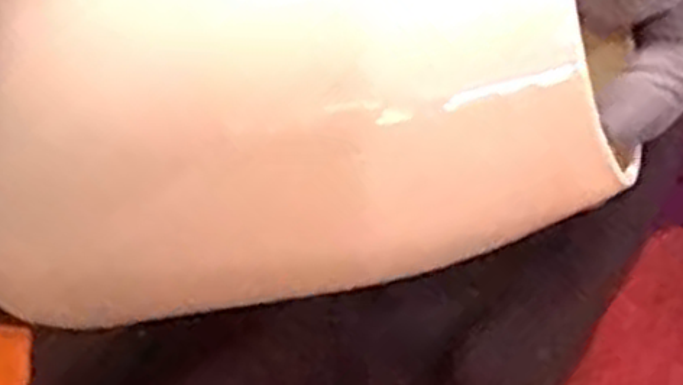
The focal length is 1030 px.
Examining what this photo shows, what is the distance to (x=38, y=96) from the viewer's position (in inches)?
11.13

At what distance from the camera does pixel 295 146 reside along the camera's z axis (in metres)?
0.273

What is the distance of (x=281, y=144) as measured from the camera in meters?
0.274

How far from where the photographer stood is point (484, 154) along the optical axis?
257 millimetres

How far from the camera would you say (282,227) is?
28.1 cm

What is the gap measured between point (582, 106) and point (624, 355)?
0.587 feet

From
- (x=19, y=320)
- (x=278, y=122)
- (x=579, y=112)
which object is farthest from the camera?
(x=19, y=320)

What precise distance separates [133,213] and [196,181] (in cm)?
2.0

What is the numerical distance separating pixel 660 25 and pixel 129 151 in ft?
0.508

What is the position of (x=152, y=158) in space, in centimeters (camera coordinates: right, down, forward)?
(-5.0, -0.9, 28.3)

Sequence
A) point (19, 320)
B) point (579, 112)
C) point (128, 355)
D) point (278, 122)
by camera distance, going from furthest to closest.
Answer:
point (128, 355)
point (19, 320)
point (278, 122)
point (579, 112)

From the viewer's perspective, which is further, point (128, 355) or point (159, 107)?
point (128, 355)

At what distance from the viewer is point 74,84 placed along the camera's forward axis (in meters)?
0.281

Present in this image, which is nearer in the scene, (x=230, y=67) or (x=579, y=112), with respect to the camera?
(x=579, y=112)

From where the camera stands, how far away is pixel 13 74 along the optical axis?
0.927 feet

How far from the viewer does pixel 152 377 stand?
0.389 metres

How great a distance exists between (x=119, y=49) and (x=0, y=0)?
3.4 cm

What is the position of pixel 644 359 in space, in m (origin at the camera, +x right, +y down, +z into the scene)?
(0.116, 0.064, 0.388)

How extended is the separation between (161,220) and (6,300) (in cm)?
5.6

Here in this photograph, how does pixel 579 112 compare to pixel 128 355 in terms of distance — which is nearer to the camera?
pixel 579 112

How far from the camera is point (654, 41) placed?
297 millimetres

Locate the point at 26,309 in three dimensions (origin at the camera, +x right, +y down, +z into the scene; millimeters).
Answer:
(-91, 34, 310)

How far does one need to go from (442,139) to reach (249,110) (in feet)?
0.171
